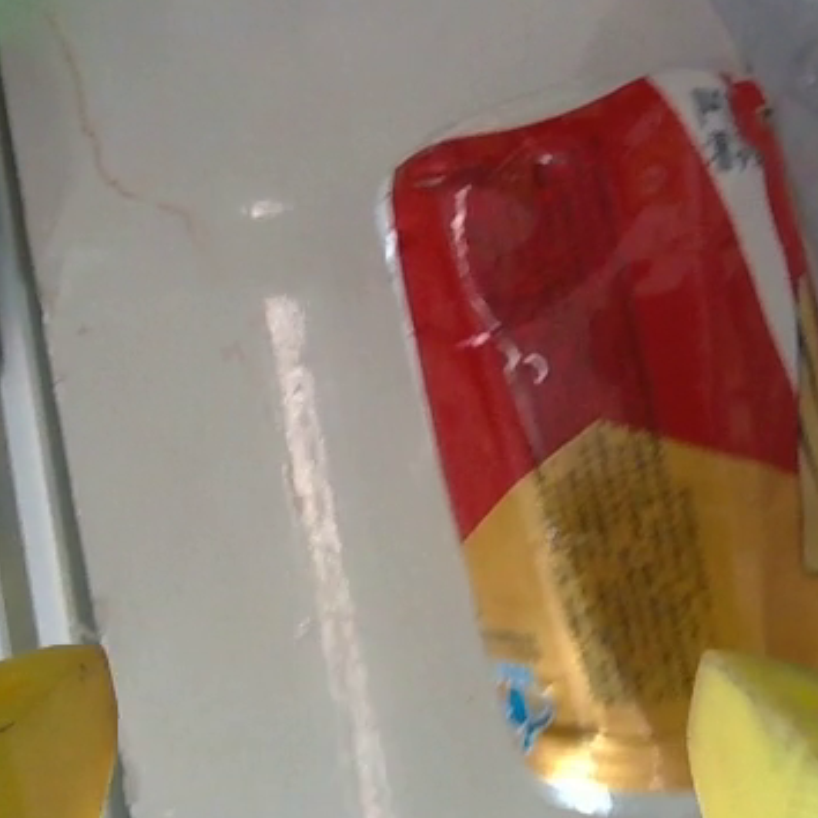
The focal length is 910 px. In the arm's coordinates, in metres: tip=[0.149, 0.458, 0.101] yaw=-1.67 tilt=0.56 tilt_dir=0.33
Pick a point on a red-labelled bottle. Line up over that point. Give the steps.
Red-labelled bottle: pixel (638, 458)
Going straight down, the gripper lands at: (466, 612)
Error right in the picture ≈ 0.024 m
Error up in the picture ≈ 0.023 m
Picture right, in the arm's axes = (cos(yaw), sin(yaw)) = (cos(-1.67), sin(-1.67)) = (-0.099, -0.995)
Picture up, in the arm's axes = (-sin(yaw), cos(yaw)) = (0.995, -0.099)
Move = error right × picture right + error up × picture up = 0.024 × (-0.099, -0.995) + 0.023 × (0.995, -0.099) = (0.021, -0.026) m
Target = tip + move = (0.149, 0.458) + (0.021, -0.026) = (0.170, 0.432) m
Distance to move = √(0.021² + (-0.026)²) = 0.033 m
Lined up before moving (within 0.02 m)? 0.033 ≥ 0.02, so no
